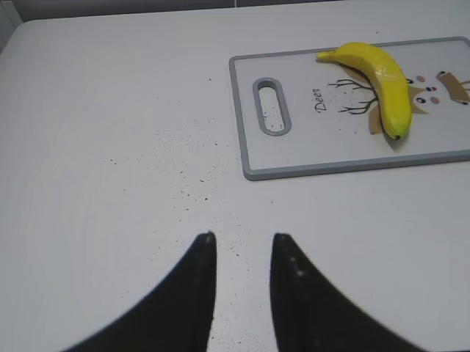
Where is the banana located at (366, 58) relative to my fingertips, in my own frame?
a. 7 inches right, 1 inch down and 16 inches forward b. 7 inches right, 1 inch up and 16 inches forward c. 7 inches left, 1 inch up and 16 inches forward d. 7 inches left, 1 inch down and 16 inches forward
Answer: b.
